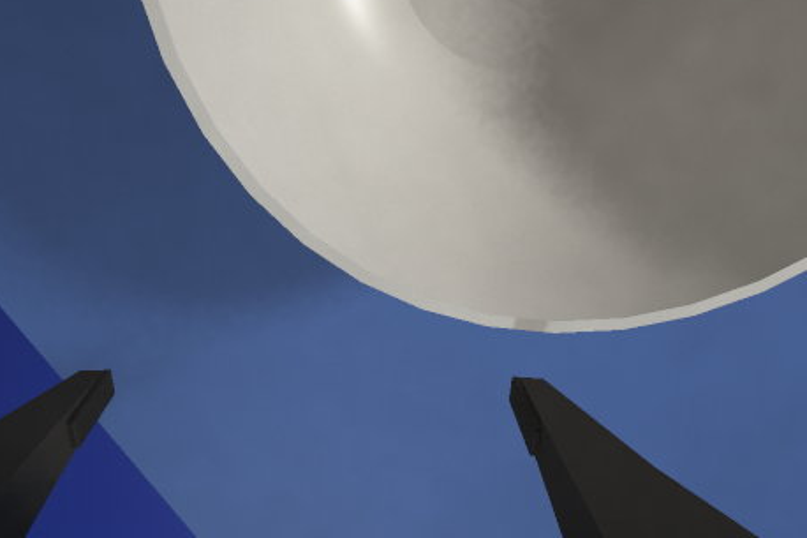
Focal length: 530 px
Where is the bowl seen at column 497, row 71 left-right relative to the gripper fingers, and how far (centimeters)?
It's 5.1 centimeters right.
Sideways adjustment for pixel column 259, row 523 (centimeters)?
Looks like 3.2 centimeters left.
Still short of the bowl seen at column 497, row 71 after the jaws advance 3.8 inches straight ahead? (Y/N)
N
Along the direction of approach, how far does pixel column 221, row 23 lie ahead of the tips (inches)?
About 1.0 inches.
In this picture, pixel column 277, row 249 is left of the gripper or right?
Easy: left.
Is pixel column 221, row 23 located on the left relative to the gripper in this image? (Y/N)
Y
